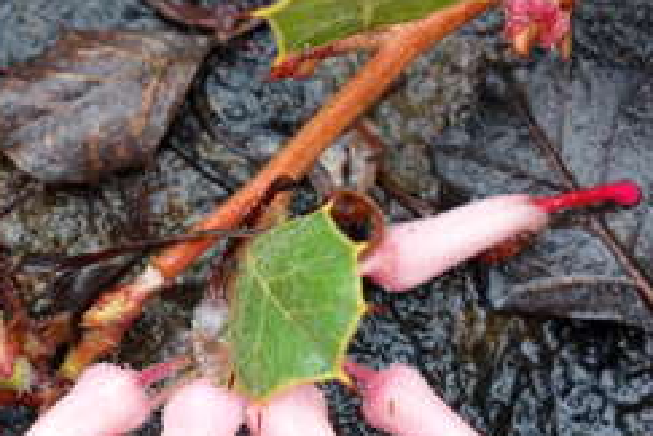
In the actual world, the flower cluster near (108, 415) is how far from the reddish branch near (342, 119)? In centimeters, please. 4.2 cm
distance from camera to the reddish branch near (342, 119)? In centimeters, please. 22.1 cm
